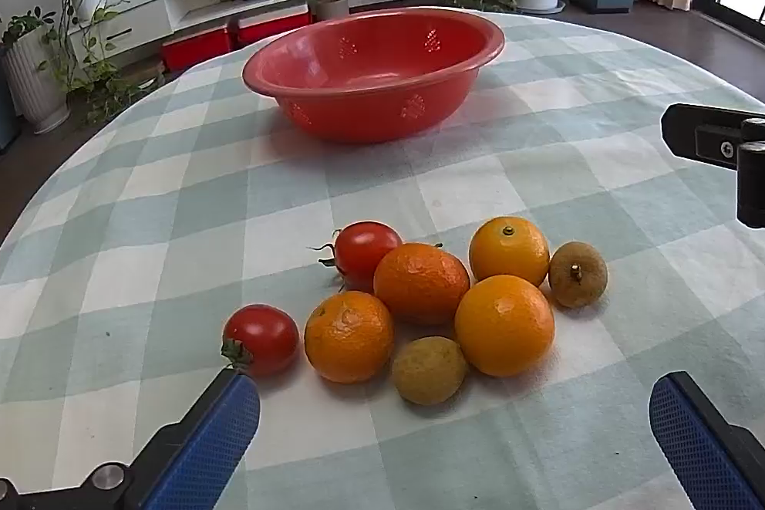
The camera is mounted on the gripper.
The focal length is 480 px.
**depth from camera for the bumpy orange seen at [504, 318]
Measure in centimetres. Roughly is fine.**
17 cm

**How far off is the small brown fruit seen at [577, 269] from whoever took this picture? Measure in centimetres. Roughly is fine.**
20 cm

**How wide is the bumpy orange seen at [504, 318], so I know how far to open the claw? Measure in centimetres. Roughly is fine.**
4 cm

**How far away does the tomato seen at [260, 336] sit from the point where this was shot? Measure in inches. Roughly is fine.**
7 in

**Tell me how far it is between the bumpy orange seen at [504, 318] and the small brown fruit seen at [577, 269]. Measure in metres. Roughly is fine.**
0.05 m

